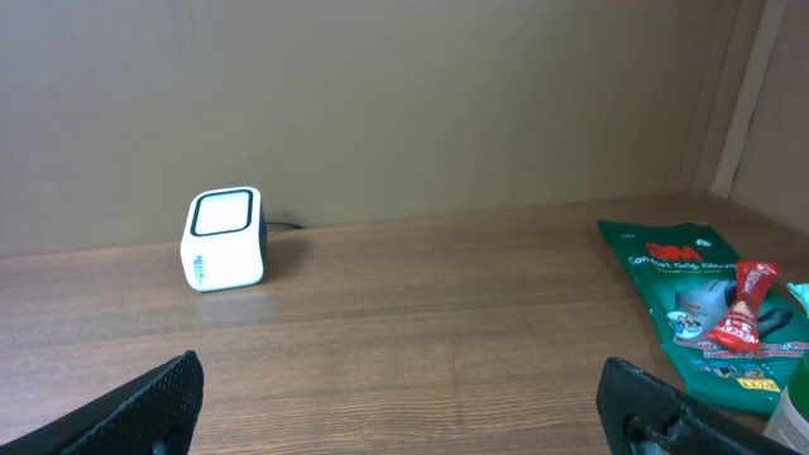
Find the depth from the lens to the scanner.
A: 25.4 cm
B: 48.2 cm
B
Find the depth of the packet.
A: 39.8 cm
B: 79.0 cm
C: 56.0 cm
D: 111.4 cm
A
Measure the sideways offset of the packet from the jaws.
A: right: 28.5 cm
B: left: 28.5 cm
A
